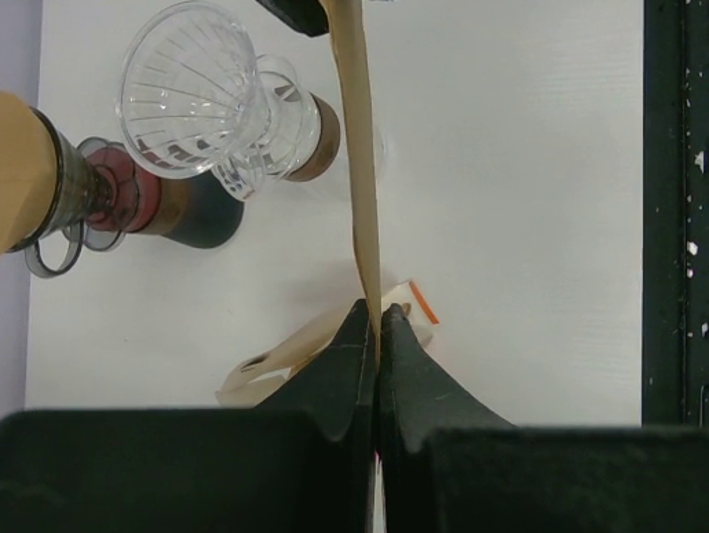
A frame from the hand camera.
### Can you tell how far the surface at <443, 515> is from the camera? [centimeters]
The depth is 3.4 cm.

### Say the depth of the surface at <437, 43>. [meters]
0.469 m or so.

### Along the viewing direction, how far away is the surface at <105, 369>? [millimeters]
642 mm from the camera.

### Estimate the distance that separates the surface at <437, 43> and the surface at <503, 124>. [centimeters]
It comes to 9.8 cm.

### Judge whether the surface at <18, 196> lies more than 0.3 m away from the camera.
yes

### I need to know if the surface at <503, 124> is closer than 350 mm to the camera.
no

